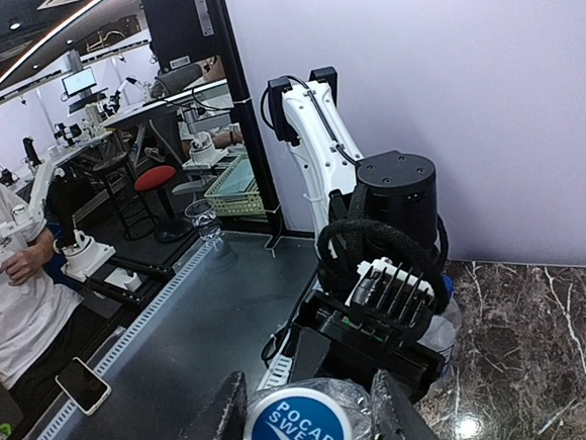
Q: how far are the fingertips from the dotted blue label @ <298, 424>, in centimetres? 1.6 centimetres
